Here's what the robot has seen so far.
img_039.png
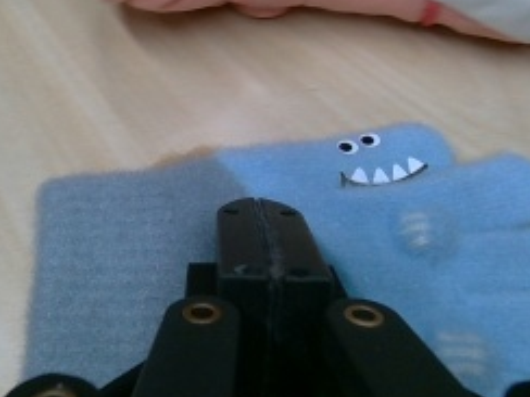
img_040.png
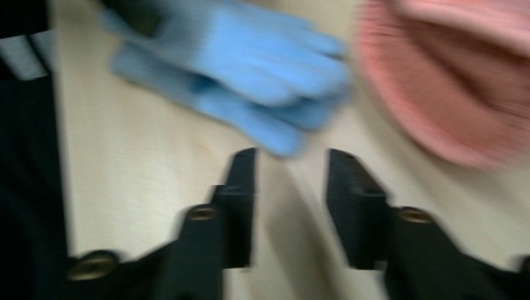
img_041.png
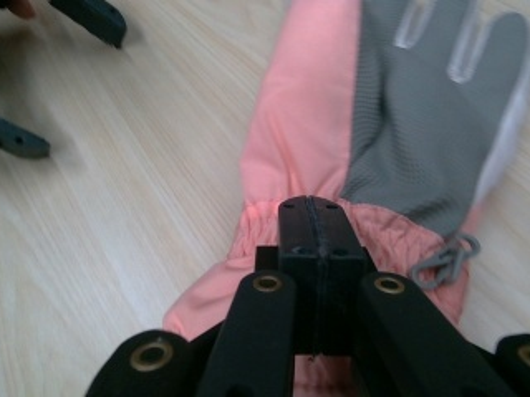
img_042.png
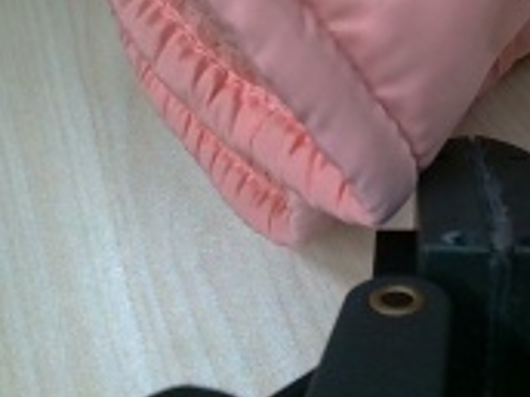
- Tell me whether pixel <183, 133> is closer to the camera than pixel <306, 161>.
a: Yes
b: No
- b
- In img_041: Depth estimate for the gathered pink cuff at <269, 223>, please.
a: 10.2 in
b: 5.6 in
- b
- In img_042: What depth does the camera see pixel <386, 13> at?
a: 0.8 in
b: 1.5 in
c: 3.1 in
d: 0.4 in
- c
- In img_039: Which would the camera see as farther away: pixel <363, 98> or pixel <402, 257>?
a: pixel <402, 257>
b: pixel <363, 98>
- b
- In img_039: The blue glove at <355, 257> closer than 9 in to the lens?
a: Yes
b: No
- a
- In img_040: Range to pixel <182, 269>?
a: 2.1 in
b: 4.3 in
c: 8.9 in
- a
